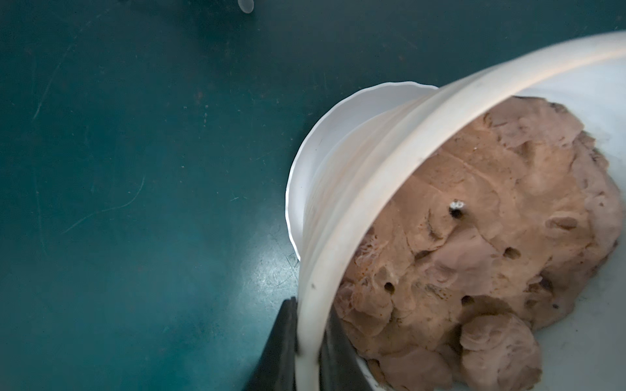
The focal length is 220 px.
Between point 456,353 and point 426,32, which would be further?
point 426,32

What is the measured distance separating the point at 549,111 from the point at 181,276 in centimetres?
31.8

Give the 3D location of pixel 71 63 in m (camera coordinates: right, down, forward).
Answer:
(-0.222, -0.111, 0.203)

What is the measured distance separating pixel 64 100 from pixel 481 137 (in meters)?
0.339

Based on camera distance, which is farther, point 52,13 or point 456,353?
point 52,13

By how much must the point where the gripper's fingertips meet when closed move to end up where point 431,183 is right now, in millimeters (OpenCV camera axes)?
(61, -54, 16)

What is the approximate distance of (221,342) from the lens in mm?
263

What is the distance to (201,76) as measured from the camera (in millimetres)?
210

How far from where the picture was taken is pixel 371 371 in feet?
0.417

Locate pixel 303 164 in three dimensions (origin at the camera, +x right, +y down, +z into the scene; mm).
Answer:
(-7, -25, 215)

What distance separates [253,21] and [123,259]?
0.268 meters

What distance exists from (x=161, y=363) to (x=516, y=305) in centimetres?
35.8

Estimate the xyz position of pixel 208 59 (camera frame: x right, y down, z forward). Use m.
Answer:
(-0.096, -0.117, 0.207)

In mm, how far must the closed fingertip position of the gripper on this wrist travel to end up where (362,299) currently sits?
40

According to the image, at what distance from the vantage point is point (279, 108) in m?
0.217

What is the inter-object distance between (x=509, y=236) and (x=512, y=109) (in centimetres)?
6.2

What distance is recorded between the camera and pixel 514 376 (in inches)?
4.80

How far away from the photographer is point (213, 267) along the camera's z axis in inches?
9.64

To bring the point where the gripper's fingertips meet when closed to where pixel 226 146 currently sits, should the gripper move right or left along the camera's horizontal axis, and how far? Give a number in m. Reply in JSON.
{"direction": "left", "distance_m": 0.085}

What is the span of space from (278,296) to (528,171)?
0.241m

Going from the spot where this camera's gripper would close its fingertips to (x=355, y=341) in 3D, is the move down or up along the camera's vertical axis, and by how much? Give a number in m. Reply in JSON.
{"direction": "down", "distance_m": 0.030}

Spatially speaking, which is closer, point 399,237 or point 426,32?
point 399,237

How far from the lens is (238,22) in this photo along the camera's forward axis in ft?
0.664

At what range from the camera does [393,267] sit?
120mm

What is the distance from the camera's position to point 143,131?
8.53 inches
